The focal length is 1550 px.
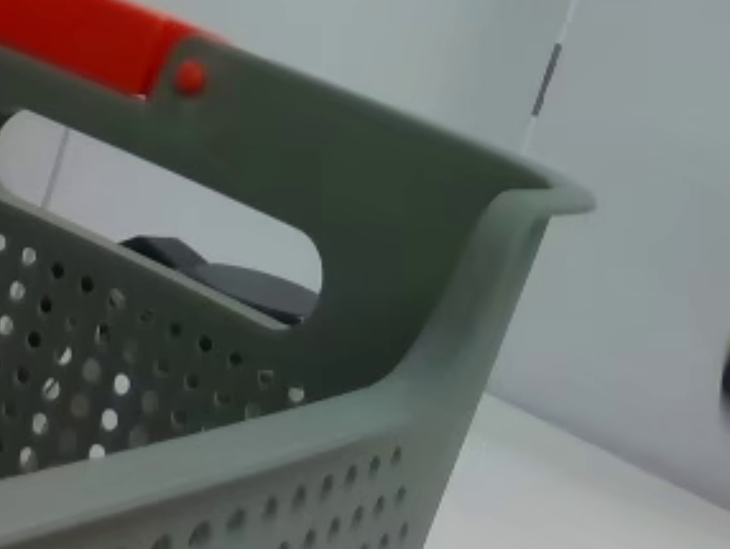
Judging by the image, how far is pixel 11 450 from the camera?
420 mm

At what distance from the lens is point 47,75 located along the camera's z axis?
41.3cm

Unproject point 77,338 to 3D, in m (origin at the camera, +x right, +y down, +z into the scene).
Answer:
(-0.075, 0.017, 0.412)

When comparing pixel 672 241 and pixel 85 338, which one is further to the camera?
pixel 672 241

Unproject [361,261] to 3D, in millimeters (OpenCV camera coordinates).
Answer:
(-1, -3, 374)

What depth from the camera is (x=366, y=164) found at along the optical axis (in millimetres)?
372

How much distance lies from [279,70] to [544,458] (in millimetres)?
460

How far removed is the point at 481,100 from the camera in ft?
2.680

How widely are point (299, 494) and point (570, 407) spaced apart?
635 mm

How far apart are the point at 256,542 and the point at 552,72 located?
2.121 feet

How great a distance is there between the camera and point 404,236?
0.367 meters

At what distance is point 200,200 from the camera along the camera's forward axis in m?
0.642

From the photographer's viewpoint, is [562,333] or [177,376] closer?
[177,376]

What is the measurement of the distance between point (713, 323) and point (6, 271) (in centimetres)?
50.3

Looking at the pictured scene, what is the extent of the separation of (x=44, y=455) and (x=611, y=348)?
49.7 cm

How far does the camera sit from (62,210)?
0.576 meters

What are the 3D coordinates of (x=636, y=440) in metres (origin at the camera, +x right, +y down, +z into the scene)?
(0.148, 0.090, 0.858)

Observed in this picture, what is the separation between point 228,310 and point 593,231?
0.496 meters

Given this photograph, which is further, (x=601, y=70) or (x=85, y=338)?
(x=601, y=70)

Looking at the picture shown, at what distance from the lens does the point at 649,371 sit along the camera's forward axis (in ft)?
2.799

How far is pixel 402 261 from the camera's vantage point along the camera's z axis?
0.368 metres
